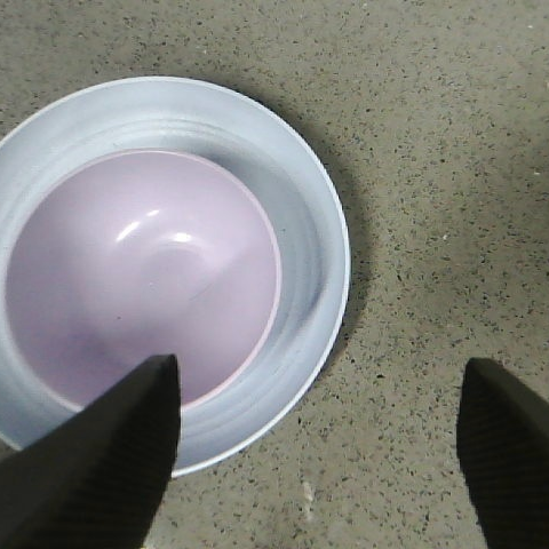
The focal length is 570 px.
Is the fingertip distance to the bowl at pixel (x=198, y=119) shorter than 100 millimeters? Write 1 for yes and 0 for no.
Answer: 0
